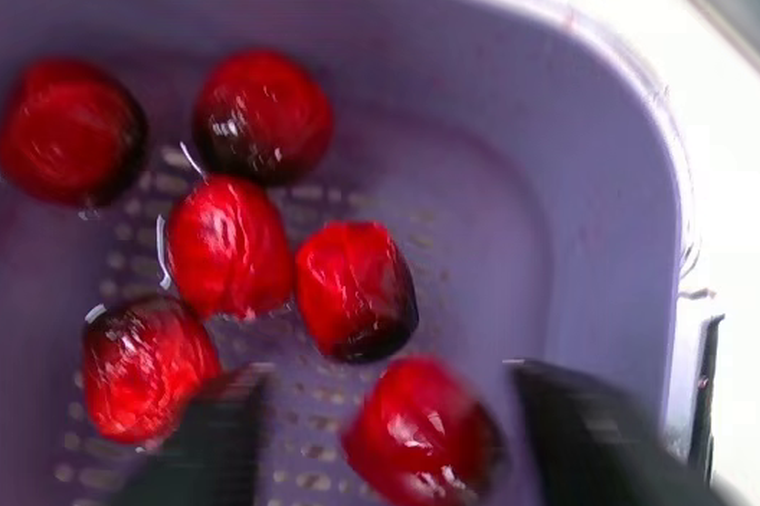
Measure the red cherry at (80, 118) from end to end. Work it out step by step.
Real size ≈ 3.0 cm
Edges: (50, 201), (98, 70)
Apparent size = √((98 - 50)² + (201 - 70)²) = 140 px
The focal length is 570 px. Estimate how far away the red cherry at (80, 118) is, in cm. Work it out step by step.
Distance from the camera = focal length · real size / apparent size = 570 · 3.0 / 140 = 12.2 cm
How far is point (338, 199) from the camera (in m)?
0.15
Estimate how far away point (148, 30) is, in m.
0.12
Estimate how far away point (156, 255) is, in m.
0.14
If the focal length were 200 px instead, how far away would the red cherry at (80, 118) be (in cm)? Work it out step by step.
Distance from the camera = focal length · real size / apparent size = 200 · 3.0 / 140 = 4.3 cm
